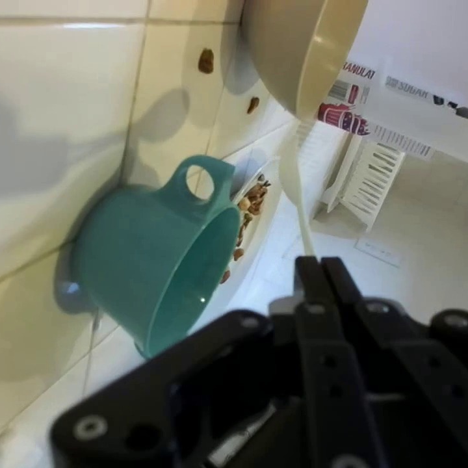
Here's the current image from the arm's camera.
Question: Sweeping sideways from the photo's centre, which direction gets you to the teal cup before you hit the edge, right or left?
A. left B. right
Answer: A

Question: Compared with the spot now at the image centre, does the teal cup slip out of the picture later or earlier when the camera turns right?
A. earlier B. later
Answer: A

